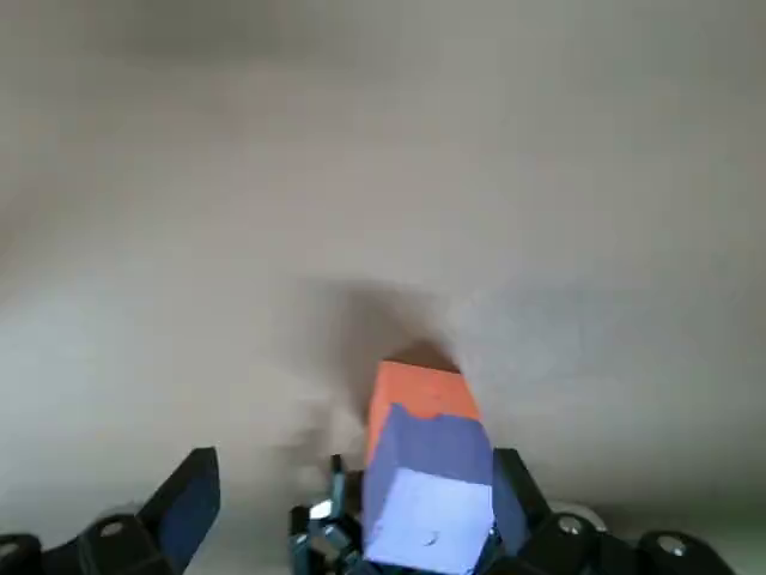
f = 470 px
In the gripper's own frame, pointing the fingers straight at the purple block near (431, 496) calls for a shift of 1.3 in to the right and 2.6 in down.
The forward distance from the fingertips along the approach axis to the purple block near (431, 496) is 3.3 in.
